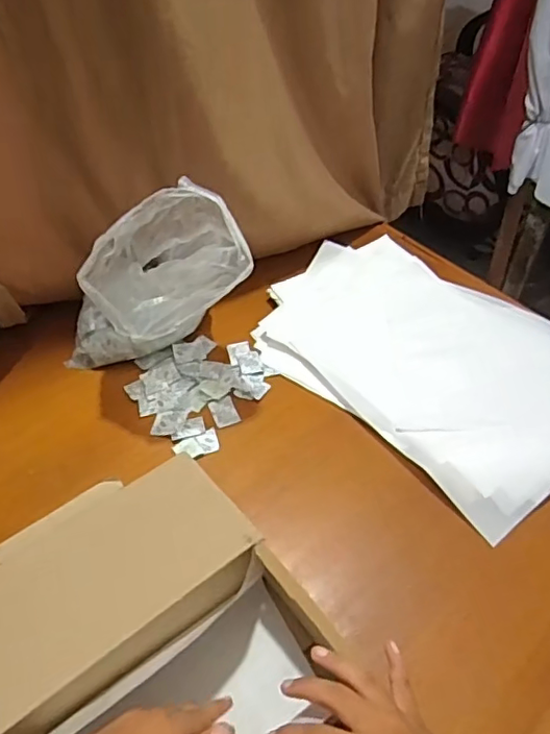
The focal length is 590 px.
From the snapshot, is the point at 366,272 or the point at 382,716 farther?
the point at 366,272

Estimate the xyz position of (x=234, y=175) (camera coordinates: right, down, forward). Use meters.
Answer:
(-0.049, -0.233, 0.711)

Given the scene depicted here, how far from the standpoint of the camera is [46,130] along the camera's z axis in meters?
0.626

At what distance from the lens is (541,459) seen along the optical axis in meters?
0.654

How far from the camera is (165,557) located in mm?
521

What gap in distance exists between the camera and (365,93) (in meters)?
0.766

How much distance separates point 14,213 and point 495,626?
0.666 meters

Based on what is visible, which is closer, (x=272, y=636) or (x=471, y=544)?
(x=272, y=636)

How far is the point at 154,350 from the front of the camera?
29.38 inches

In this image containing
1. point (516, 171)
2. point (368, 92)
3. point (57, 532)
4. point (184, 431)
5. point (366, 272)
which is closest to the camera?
point (57, 532)

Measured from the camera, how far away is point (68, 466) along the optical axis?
0.676 m

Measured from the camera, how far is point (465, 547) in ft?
1.976

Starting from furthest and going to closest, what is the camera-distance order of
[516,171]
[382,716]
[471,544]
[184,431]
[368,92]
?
[516,171], [368,92], [184,431], [471,544], [382,716]

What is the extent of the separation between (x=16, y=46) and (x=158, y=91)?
137mm

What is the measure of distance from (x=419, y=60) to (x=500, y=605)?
752 millimetres

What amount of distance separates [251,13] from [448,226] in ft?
4.734

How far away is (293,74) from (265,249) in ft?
0.731

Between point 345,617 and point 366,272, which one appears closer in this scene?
point 345,617

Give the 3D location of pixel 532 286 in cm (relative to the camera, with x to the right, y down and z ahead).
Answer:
(71.1, -22.3, 160.1)

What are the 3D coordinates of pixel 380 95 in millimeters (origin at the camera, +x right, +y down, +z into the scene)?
(161, -414, 882)

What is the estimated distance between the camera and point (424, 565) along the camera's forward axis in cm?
58.3

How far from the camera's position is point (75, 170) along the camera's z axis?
2.183 ft

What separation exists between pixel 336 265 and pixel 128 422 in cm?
36.9
